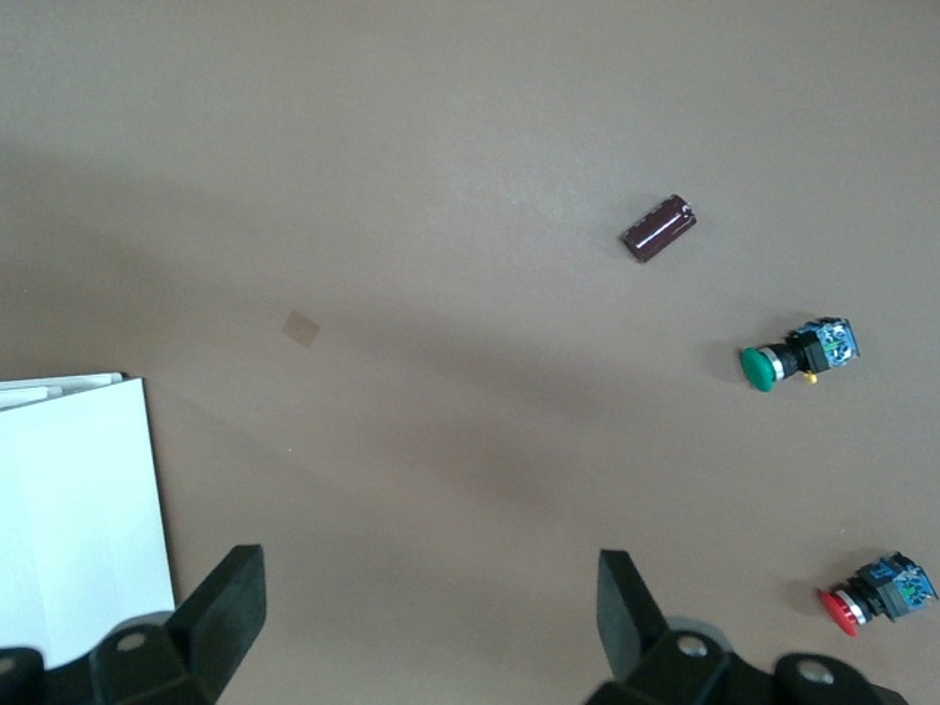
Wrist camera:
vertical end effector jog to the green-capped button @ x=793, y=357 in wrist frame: Up 1.0 inches.
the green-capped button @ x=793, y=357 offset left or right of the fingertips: Right 10.5 inches.
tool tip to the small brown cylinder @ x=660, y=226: 14.1 inches.
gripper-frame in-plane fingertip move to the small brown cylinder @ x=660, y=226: Right 6.3 inches; up 5.0 inches.
